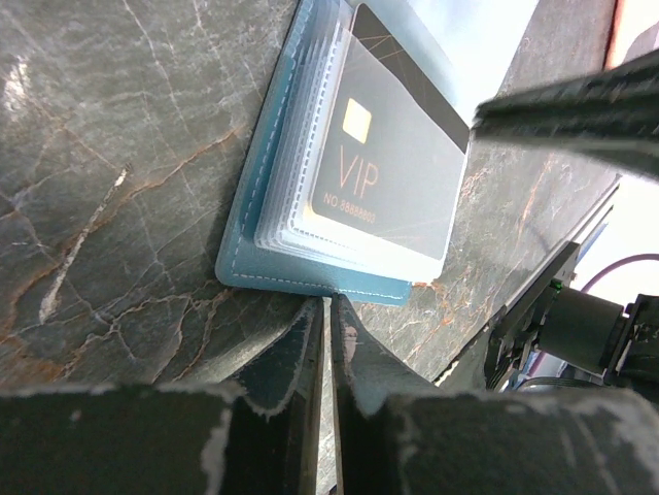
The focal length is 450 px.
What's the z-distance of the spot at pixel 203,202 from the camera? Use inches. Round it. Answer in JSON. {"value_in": 4}
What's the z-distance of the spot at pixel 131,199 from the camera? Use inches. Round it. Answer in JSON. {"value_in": 4}
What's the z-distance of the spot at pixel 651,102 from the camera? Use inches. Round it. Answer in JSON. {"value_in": 4}
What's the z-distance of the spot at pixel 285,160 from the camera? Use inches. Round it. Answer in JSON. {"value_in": 4}
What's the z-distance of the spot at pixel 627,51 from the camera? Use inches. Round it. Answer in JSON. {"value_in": 14}
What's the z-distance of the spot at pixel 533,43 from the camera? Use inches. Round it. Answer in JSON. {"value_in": 9}
